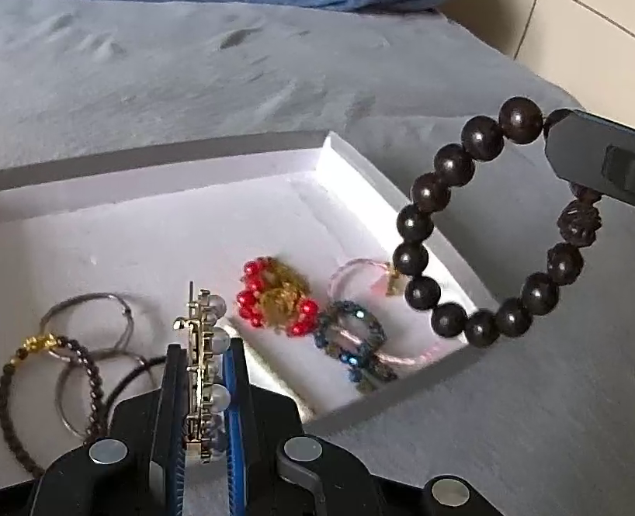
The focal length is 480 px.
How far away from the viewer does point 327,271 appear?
0.287m

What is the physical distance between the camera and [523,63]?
141.8 cm

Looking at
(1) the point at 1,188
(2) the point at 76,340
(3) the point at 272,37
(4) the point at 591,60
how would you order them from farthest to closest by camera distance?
(4) the point at 591,60 > (3) the point at 272,37 > (1) the point at 1,188 > (2) the point at 76,340

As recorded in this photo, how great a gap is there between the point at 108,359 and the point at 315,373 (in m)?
0.100

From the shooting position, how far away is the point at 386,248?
31.7cm

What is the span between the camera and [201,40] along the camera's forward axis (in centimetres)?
52.7

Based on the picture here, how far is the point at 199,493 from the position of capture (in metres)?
0.173

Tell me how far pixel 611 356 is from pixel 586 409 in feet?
0.222

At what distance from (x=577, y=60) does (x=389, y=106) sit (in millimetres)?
1125

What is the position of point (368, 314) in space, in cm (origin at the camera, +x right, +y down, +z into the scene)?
(2.9, 3.1, 26.2)

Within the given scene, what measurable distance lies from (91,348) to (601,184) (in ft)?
0.702

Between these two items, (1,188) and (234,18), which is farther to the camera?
(234,18)

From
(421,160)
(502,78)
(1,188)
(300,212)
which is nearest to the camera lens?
(1,188)

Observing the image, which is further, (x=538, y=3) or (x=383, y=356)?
(x=538, y=3)

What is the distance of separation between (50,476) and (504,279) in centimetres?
32.7

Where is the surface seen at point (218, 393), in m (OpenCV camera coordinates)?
(-0.021, 0.030, 0.102)

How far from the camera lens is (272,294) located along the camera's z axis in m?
0.251

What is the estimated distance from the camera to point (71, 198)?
25.7 centimetres

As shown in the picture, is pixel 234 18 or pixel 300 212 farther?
pixel 234 18

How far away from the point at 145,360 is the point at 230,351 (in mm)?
110

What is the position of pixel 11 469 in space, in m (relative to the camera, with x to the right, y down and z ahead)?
(-0.116, 0.088, 0.148)

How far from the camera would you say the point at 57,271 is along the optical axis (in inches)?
8.96

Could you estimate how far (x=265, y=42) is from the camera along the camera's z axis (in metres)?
0.579
